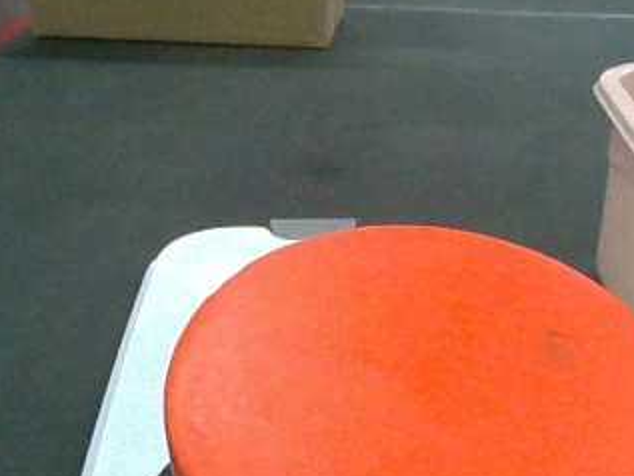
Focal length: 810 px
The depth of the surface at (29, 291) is 56.9 cm.
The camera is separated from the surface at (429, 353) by 6.8 cm.
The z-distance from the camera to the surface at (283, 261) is 7.9 cm.
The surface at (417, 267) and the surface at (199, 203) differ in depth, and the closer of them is the surface at (417, 267).
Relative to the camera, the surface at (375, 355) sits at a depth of 6.8 cm.
